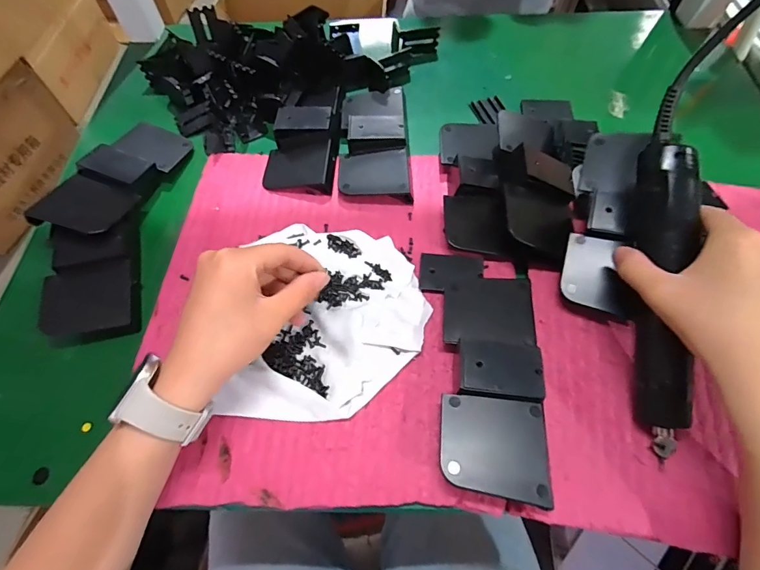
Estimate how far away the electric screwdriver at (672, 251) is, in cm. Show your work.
Edge pixels: (667, 143), (665, 459)
True span across the line of sight: about 22.7 cm
Apparent span = sqrt((667 - 665)^2 + (459 - 143)^2) = 316 px
Focal length: about 420 px
Depth = focal length * true span / apparent span = 420 * 22.7 / 316 = 30.2 cm
